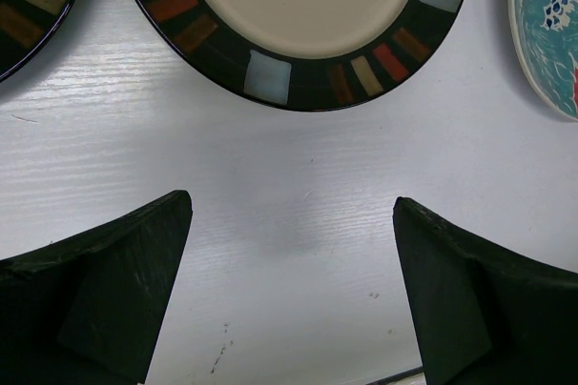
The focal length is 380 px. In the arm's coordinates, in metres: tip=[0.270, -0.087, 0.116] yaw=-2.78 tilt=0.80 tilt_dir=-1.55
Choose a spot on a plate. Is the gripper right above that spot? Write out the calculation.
Plate: pixel (301, 18)
Spot straight below the gripper: (244, 162)
Offset right in the image ≈ 0.035 m
Offset up in the image ≈ 0.092 m
Image right, in the arm's axes = (cos(yaw), sin(yaw)) = (cos(-2.78), sin(-2.78)) = (-0.935, -0.354)
Image up, in the arm's axes = (-sin(yaw), cos(yaw)) = (0.354, -0.935)
Move = offset right × image right + offset up × image up = 0.035 × (-0.935, -0.354) + 0.092 × (0.354, -0.935) = (0.000, -0.098) m
New position = tip + move = (0.270, -0.087) + (0.000, -0.098) = (0.270, -0.185) m
Length of the move = √(0.000² + (-0.098)²) = 0.098 m
Lined up (within 0.02 m)? 0.098 ≥ 0.02, so no
